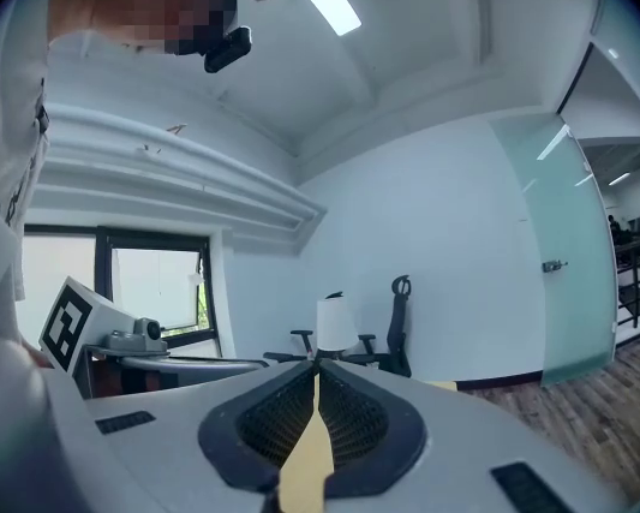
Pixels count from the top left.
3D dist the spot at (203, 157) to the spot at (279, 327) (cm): 157
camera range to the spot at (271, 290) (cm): 178
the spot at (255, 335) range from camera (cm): 149
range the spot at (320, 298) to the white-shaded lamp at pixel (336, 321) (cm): 141
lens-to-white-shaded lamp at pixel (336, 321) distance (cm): 60
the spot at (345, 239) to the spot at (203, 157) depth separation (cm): 94
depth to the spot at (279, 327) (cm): 172
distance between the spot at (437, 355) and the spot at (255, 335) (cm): 163
